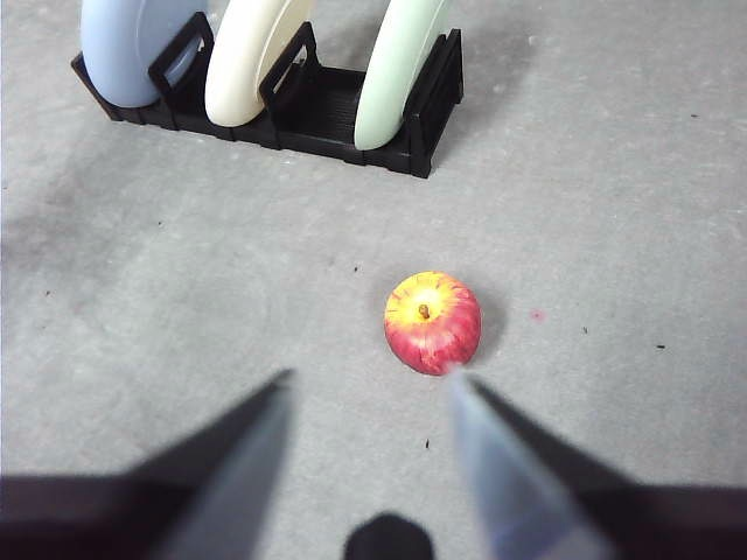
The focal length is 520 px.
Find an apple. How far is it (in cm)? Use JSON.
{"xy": [432, 315], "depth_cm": 37.0}
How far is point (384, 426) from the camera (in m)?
0.392
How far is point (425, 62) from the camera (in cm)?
45.8
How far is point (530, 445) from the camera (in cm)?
9.3
